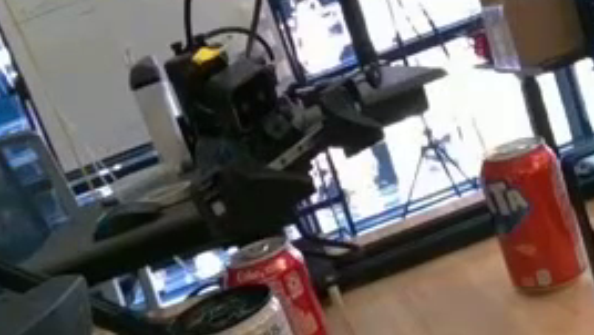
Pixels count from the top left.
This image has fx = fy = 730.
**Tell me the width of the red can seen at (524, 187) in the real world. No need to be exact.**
approx. 6 cm

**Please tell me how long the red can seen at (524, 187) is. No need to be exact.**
approx. 13 cm

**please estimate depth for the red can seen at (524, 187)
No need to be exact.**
approx. 59 cm

